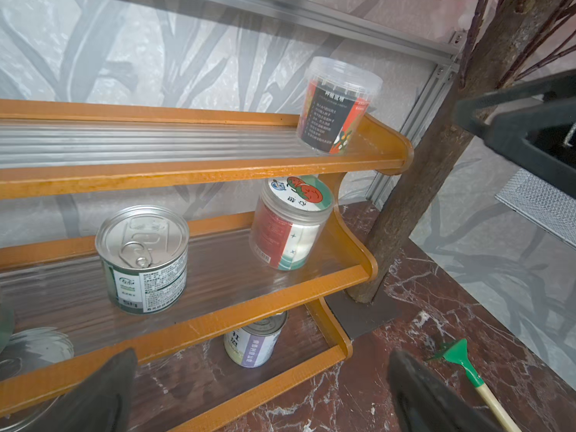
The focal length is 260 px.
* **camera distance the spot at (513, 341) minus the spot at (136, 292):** 37.9 cm
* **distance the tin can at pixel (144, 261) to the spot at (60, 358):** 9.7 cm
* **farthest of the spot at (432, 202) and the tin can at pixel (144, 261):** the spot at (432, 202)
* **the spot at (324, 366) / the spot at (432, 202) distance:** 56.8 cm
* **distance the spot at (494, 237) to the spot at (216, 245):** 67.2 cm
